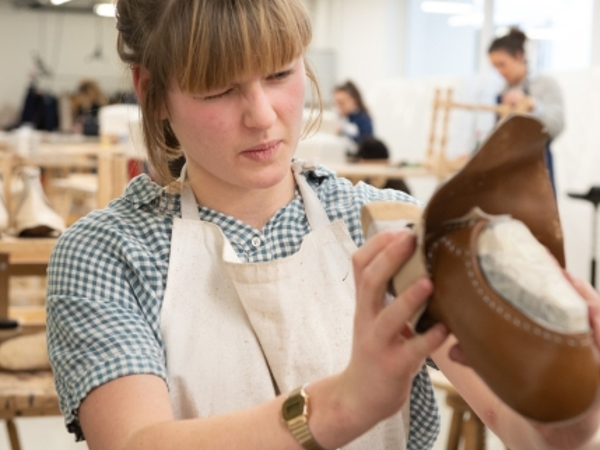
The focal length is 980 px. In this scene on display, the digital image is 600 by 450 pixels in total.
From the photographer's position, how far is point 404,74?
1284 cm

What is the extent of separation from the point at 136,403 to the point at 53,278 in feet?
0.77

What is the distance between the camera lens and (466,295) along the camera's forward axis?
798 millimetres

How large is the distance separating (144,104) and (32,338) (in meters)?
1.51

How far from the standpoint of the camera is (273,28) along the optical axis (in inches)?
45.6

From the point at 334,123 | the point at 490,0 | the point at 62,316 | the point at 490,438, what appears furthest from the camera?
the point at 490,0

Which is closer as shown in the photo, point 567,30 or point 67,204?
point 67,204

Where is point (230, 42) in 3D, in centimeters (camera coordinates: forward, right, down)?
(114, -8, -21)

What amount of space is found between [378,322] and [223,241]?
19.9 inches

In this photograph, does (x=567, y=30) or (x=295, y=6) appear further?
(x=567, y=30)

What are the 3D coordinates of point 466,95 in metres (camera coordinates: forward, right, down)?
(10.35, 1.76, -1.37)

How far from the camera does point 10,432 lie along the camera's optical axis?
309 cm

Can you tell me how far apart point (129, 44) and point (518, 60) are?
4.95m

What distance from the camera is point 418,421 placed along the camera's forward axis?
4.45 ft

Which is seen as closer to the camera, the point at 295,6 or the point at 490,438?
the point at 295,6

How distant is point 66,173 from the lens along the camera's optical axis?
28.9 feet

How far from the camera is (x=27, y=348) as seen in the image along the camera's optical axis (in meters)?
2.60

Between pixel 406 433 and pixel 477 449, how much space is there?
195 cm

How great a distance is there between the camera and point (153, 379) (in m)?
1.09

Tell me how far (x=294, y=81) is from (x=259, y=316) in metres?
0.30

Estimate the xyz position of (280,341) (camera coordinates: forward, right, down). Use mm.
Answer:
(1245, -25, 149)

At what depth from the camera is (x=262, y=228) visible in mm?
1339

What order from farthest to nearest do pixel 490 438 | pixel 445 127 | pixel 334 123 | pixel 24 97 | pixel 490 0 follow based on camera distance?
pixel 24 97, pixel 490 0, pixel 334 123, pixel 445 127, pixel 490 438
